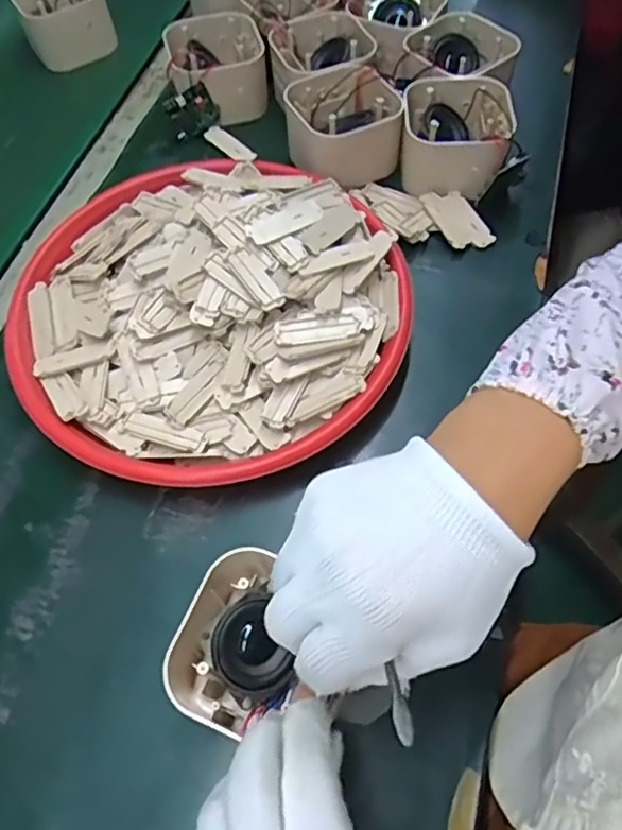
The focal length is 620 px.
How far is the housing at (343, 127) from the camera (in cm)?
55.1
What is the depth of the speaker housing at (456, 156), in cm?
53.1
